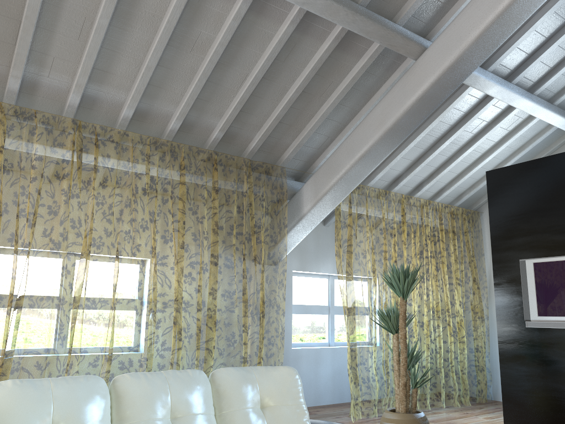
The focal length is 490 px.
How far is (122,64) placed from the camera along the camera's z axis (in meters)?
3.78

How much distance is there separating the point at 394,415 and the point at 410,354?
0.54 m

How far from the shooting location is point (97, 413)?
1.94 meters

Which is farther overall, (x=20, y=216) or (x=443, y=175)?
(x=20, y=216)

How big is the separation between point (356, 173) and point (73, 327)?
49.4ft

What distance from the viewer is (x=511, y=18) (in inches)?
142

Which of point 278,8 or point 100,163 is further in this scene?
point 100,163

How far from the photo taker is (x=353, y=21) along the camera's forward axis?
12.0 feet

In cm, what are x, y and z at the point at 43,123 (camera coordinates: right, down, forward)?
(-451, -166, 924)

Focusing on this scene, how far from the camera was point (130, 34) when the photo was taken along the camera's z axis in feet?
11.8

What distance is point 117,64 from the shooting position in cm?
377

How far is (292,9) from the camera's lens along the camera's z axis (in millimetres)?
3739

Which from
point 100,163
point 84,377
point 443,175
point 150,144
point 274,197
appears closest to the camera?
point 84,377

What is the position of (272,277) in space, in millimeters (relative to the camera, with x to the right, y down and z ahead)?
(-209, 1416, 10599)

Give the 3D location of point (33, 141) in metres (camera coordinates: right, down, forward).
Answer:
(-4.48, -1.26, 8.79)

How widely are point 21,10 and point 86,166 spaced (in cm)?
673

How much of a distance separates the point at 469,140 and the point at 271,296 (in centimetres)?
594

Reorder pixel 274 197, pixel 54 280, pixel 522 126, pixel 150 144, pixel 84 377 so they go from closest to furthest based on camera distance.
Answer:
pixel 84 377
pixel 522 126
pixel 54 280
pixel 150 144
pixel 274 197

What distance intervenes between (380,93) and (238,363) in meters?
6.64

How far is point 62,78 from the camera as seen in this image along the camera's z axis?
375cm

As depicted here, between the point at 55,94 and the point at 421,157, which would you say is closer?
the point at 55,94

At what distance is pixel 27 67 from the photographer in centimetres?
360

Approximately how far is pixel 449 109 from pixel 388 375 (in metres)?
12.1
